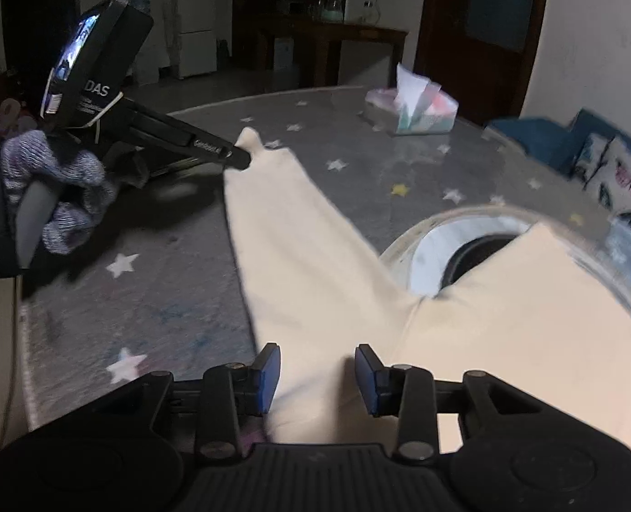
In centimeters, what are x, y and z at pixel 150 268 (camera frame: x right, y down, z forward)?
(-12.1, 0.8, 22.7)

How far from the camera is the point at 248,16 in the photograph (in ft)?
11.099

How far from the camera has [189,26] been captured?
120.85 inches

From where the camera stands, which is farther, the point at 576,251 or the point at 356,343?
the point at 576,251

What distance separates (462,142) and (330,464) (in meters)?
0.522

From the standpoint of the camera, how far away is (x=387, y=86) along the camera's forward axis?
2365 millimetres

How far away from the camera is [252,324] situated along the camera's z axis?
198 mm

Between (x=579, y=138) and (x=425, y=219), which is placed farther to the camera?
(x=579, y=138)

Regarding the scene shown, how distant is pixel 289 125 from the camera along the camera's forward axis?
0.452m

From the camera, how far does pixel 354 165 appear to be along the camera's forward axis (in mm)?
366

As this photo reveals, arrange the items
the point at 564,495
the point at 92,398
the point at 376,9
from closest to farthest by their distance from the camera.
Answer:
the point at 564,495
the point at 92,398
the point at 376,9

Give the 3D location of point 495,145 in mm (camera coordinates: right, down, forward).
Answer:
(298, -186, 487)

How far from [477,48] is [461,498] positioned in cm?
248.1

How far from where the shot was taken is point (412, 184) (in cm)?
34.7

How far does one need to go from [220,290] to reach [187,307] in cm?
2.5

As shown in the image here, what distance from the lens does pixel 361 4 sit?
2168mm

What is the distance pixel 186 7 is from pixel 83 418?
14.094 ft

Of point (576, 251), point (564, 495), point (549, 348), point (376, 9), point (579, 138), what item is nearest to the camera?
point (564, 495)

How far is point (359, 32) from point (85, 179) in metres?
2.203

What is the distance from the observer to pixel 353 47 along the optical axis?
244.4cm

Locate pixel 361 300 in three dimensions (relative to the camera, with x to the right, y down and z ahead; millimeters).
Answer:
(29, 28, 211)

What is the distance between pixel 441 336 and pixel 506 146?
462mm

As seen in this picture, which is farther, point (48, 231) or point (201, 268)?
point (201, 268)
